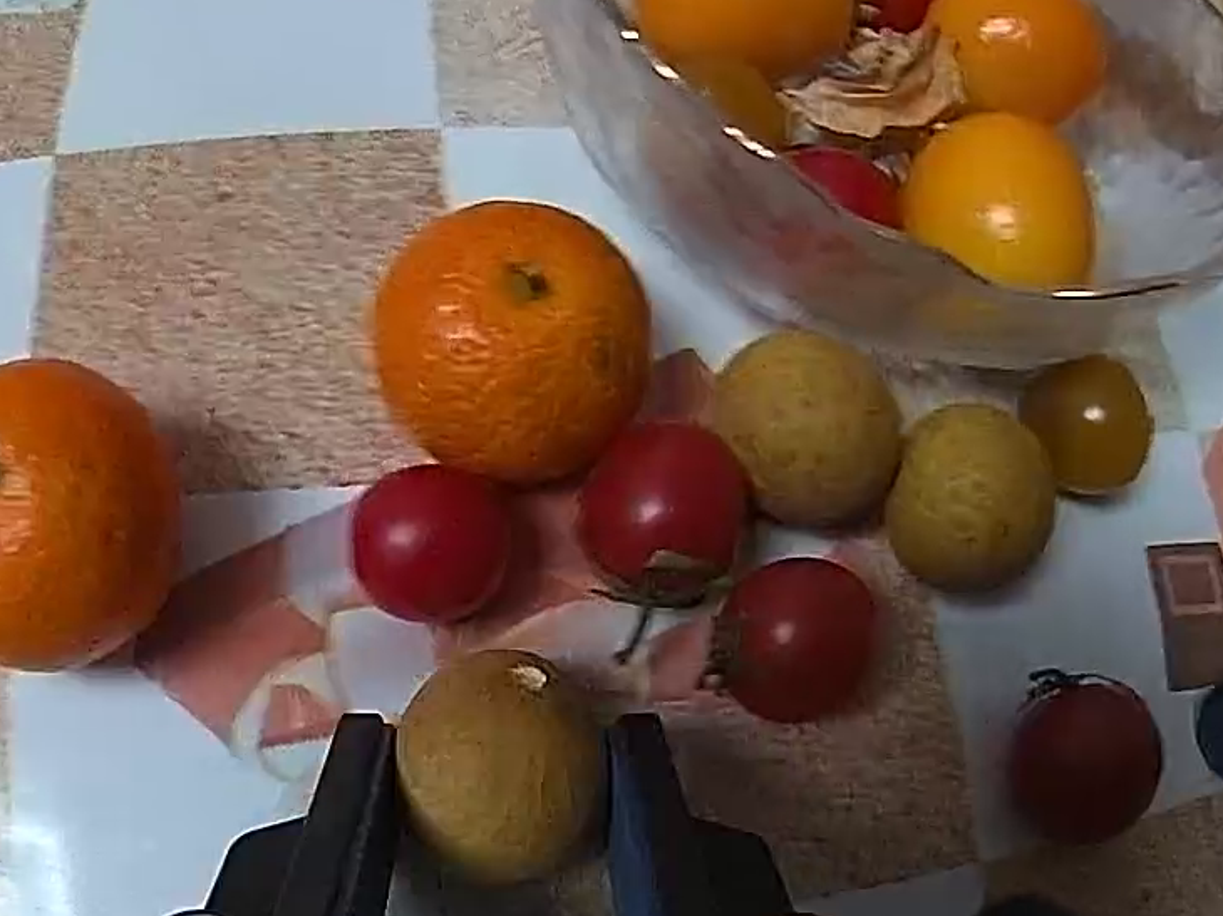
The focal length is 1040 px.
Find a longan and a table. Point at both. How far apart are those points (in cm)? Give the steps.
Longan: at (500, 784), depth ≈ 10.7 cm
Table: at (223, 41), depth ≈ 17.2 cm
Gap in the image plane ≈ 12.4 cm
Depth gap = 17.2 - 10.7 = 6.5 cm
Total distance = √(gap in the image plane² + depth gap²) = √(12.4² + 6.5²) = 14.0 cm
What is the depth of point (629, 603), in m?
0.140
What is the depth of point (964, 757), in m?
0.135
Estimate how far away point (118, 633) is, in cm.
11.7
